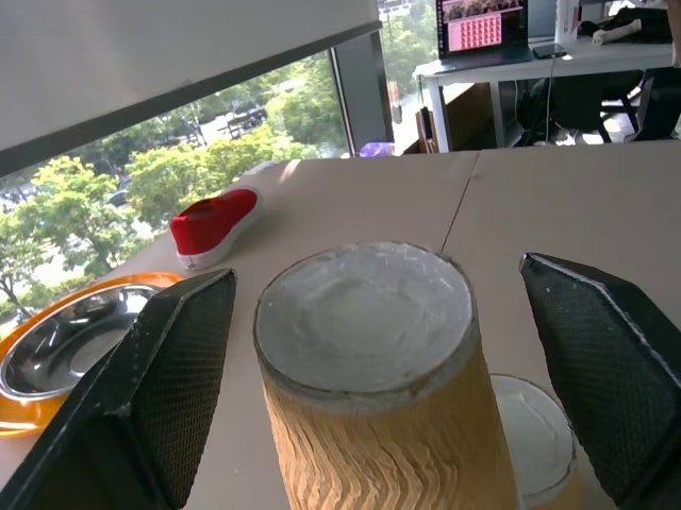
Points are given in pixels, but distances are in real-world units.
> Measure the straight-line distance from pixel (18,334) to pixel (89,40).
approximately 51.9 cm
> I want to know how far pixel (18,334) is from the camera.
approximately 41.2 cm
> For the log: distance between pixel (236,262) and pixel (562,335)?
approximately 46.5 cm
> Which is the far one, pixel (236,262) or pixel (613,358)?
pixel (236,262)
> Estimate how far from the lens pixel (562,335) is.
approximately 8.2 cm
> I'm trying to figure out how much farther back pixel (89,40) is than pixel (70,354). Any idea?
approximately 27.6 cm
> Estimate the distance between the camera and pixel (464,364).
approximately 8.0 cm
